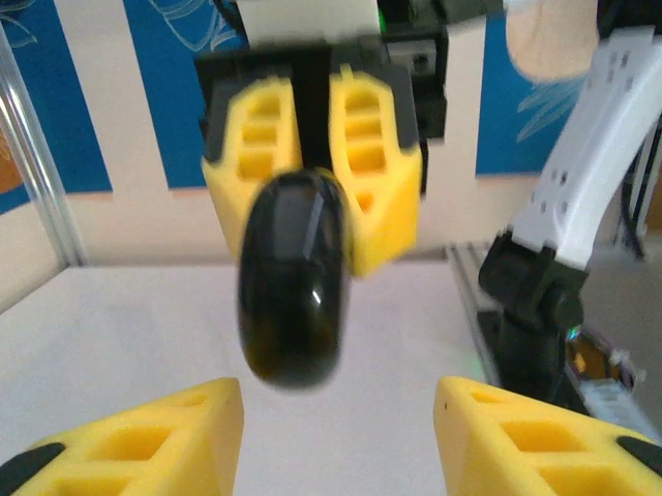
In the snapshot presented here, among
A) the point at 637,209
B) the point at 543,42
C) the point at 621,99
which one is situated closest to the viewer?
the point at 621,99

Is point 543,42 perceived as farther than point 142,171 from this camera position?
No

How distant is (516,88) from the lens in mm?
610

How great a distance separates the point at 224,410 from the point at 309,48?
0.398ft

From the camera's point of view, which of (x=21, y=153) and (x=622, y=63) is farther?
(x=21, y=153)

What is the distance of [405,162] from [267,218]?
0.050 m

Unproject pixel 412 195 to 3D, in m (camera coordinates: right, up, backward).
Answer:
(0.023, 0.014, -0.115)

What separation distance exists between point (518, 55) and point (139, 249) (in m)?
0.742

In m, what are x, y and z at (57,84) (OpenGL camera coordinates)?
(-0.463, 0.273, -0.679)

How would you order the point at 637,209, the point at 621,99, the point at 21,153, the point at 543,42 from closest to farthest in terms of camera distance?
1. the point at 621,99
2. the point at 543,42
3. the point at 637,209
4. the point at 21,153

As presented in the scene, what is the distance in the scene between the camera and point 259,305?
7.1cm

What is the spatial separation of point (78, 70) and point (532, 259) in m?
0.738

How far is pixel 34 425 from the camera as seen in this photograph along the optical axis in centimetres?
42.3

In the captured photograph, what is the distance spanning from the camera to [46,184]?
29.06 inches

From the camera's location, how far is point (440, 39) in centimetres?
15.0

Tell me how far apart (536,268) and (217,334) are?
0.394 m

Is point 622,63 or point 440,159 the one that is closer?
point 622,63

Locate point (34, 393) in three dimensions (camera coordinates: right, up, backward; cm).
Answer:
(-34.5, -17.1, -46.6)

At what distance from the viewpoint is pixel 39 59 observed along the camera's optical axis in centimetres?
66.4

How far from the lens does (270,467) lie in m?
0.360

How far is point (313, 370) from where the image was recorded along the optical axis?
0.076 meters

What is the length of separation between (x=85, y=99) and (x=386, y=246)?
761 millimetres

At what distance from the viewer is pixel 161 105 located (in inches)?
26.77
